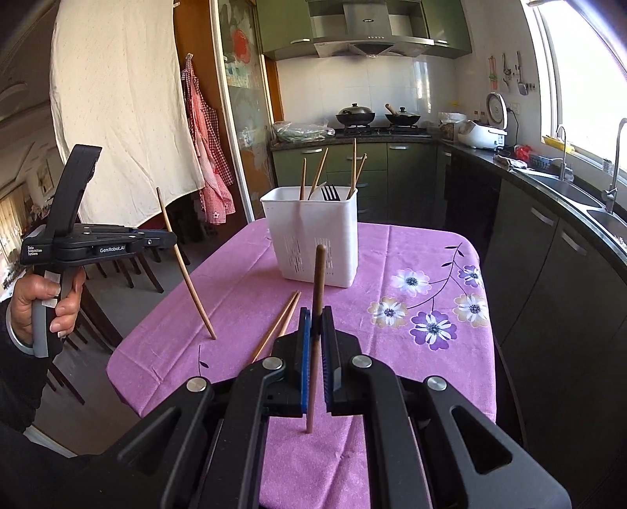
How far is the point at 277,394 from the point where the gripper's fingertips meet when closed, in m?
0.06

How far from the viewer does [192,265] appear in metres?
1.92

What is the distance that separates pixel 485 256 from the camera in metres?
1.01

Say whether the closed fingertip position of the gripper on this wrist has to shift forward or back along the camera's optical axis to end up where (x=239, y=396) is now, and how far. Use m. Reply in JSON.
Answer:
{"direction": "back", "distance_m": 0.065}

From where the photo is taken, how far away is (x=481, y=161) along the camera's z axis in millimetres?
918

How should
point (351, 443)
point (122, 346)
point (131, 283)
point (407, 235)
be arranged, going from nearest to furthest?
point (351, 443)
point (122, 346)
point (407, 235)
point (131, 283)

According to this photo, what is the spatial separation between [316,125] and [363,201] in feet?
2.41

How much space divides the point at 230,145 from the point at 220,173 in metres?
0.19

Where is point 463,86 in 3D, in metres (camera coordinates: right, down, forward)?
(1.402, -1.582, 1.452)

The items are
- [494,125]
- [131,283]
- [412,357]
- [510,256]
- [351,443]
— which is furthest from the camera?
[131,283]

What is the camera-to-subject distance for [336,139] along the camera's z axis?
165.6cm

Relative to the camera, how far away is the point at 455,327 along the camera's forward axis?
297 millimetres

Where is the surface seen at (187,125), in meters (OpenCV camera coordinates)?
(-0.689, -0.742, 1.067)

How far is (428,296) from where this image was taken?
35.8cm

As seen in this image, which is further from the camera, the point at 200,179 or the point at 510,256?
the point at 200,179

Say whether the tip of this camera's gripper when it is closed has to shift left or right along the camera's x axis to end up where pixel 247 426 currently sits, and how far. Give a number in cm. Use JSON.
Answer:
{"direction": "left", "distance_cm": 1.8}

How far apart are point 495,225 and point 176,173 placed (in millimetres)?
1686

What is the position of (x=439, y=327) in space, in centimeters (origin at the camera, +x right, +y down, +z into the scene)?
(18.5, 10.0, 30.4)

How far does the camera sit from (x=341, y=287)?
40.8cm

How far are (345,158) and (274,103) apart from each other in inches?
34.11

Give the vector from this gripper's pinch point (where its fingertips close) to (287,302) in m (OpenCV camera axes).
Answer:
(-0.041, 0.038, 0.267)

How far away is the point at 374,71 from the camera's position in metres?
1.67

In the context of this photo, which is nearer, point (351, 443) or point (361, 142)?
point (351, 443)

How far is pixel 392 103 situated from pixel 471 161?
1216 mm

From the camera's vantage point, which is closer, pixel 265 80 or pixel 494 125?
pixel 494 125

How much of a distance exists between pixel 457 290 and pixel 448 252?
0.392 feet

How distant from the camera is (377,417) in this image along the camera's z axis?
5.4cm
